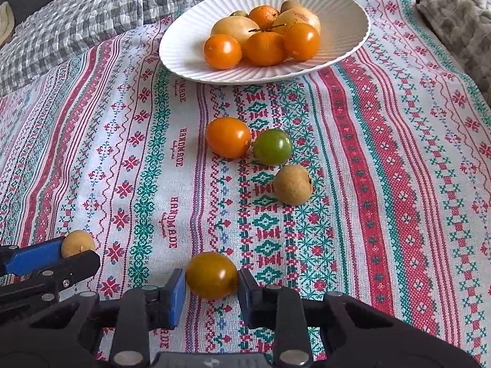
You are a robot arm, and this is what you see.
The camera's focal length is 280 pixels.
Is the orange tomato at pixel (226, 135) over 70 millimeters wide?
A. Yes
B. No
B
To get the white ribbed plate at pixel (344, 21) over to the orange tomato at pixel (226, 135), would it have to go right or left in the image?
A. left
B. right
A
Quick one: in the image, is the white ribbed plate at pixel (344, 21) down or up from the orange tomato at pixel (226, 135)?
A. down
B. up
B
On the screen, to get to the tan round fruit at pixel (293, 188), which vertical direction does the white ribbed plate at pixel (344, 21) need to take?
A. down
B. up
A
How must the tan round fruit at pixel (293, 188) translate in the camera frame (left/right, up/down, forward/back) to arrive where the green tomato at pixel (272, 147) is?
A. left by 8 millimeters, then up by 29 millimeters, then forward by 20 millimeters
B. left by 8 millimeters, then down by 29 millimeters, then forward by 20 millimeters
A
